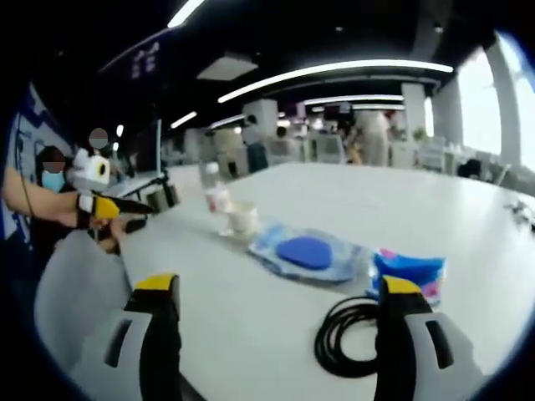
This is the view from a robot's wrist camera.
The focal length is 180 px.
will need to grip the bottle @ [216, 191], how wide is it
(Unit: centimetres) 5.2
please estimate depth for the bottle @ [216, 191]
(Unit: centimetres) 38.7
